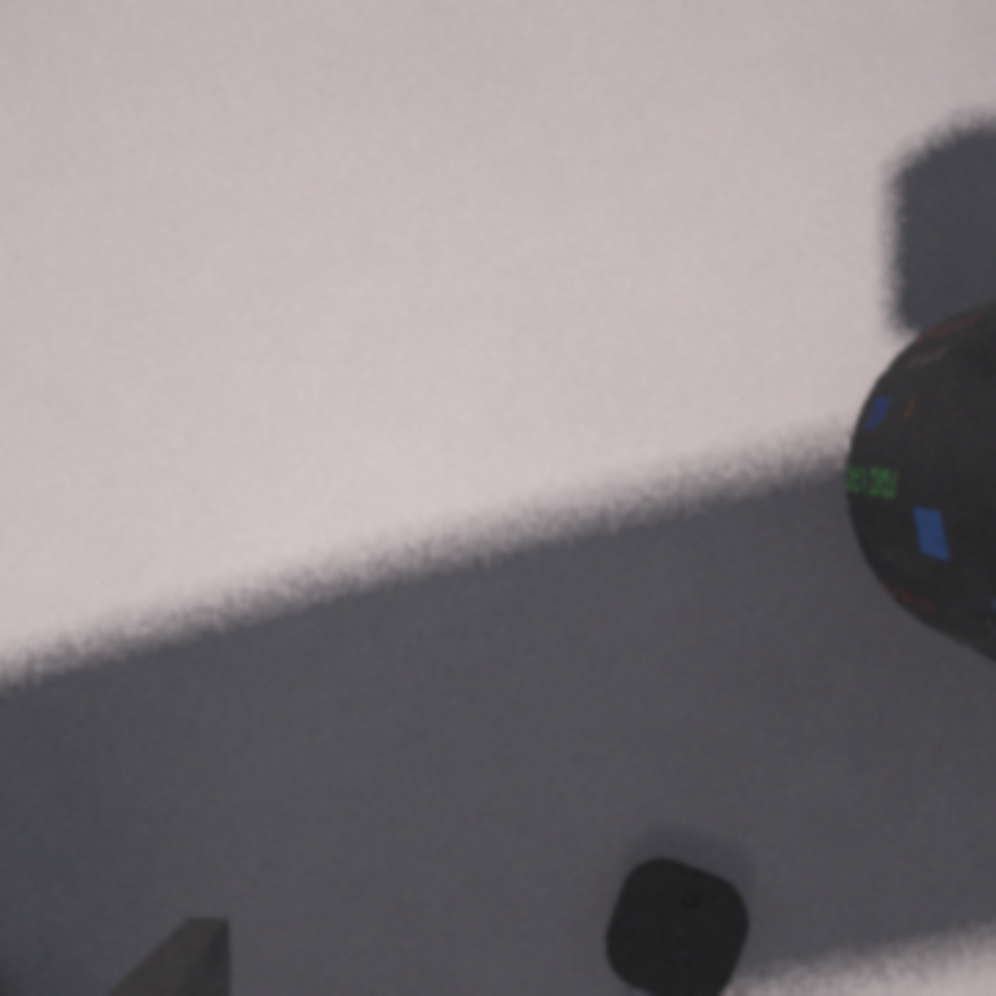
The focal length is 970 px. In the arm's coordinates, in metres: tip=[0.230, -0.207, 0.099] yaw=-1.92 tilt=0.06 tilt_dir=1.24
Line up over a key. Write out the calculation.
Key: at (676, 930)
Where the gripper would land: (621, 794)
Error right in the image: about 0.010 m
Error up in the image: about -0.025 m
Image right, in the arm's axes = (cos(yaw), sin(yaw)) = (cos(-1.92), sin(-1.92)) = (-0.342, -0.940)
Image up, in the arm's axes = (-sin(yaw), cos(yaw)) = (0.940, -0.342)
Move = error right * image right + error up * image up = 0.010 * (-0.342, -0.940) + (-0.025) * (0.940, -0.342) = (-0.027, -0.001) m
New position = tip + move = (0.230, -0.207) + (-0.027, -0.001) = (0.203, -0.208) m
Distance to move = sqrt((-0.027)^2 + (-0.001)^2) = 0.027 m
Lined up already (within 0.02 m)? 0.027 >= 0.02, so no
